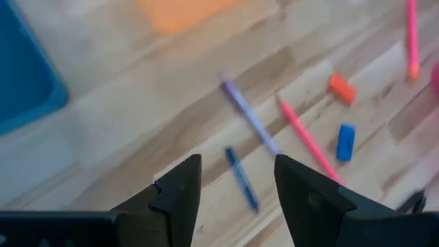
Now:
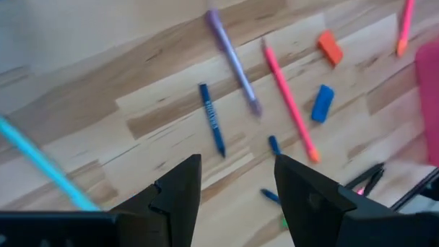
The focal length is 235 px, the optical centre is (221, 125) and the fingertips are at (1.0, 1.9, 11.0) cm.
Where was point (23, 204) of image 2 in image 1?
out of view
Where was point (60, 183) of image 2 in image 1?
out of view
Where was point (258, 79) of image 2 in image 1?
[277, 131]
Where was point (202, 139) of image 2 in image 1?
[234, 198]
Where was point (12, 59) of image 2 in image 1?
[66, 158]
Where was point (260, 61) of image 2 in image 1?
[276, 115]
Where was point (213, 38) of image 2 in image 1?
[230, 105]
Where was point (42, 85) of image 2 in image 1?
[91, 175]
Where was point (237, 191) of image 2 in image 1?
[275, 243]
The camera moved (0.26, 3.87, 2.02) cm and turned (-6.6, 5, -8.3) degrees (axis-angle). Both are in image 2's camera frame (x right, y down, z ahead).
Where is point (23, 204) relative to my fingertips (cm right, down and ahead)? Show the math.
Match in image 1: out of view, so can't triangulate
Depth by eye: about 21.1 cm
Right of the camera: about -18.0 cm
Down from the camera: about 7.2 cm
Offset = (right, down, depth) - fingertips = (-18.0, 7.2, 21.1) - (1.0, 1.9, 11.0) = (-19.0, 5.3, 10.1) cm
Would the fingertips close on that exact spot? no
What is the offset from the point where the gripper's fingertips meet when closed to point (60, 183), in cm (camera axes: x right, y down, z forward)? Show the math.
Match in image 1: out of view, so can't triangulate
Depth by eye: about 21.6 cm
Right of the camera: about -15.0 cm
Down from the camera: about 5.4 cm
Offset = (right, down, depth) - fingertips = (-15.0, 5.4, 21.6) - (1.0, 1.9, 11.0) = (-16.0, 3.5, 10.6) cm
Would the fingertips close on that exact spot? no
